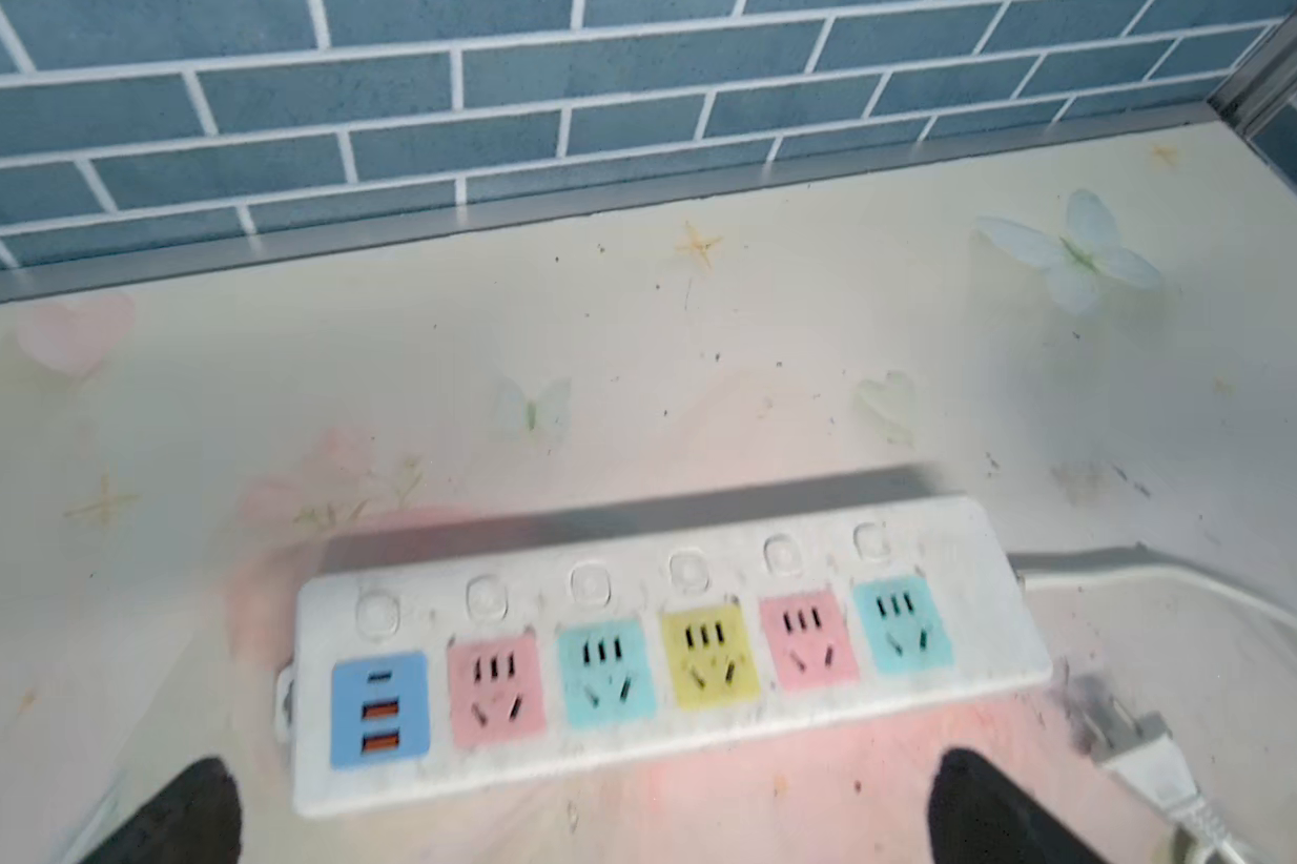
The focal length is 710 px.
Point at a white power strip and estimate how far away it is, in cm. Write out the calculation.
Position in the image: (482, 670)
Endpoints: (293, 701), (1012, 573)
Size in pixels = √((1012 − 293)² + (701 − 573)²) = 730 px
Real size ≈ 29.7 cm
Distance = focal length × real size / size in pixels = 710 × 29.7 / 730 = 28.9 cm
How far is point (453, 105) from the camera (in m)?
0.36
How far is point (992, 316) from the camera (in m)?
0.42
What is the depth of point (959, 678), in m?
0.28
